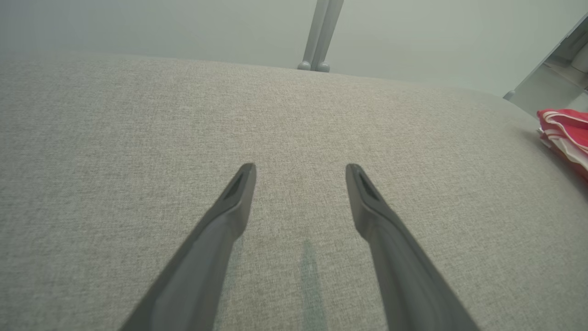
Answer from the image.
Pixel x=379, y=223 appears at a camera distance of 8 cm.
Out of pixel x=450, y=255 and pixel x=106, y=240, the one further from the camera is pixel x=450, y=255.
The range from the camera to pixel x=272, y=256 is 14 cm.
The range from the camera to pixel x=161, y=185 is 15 cm.
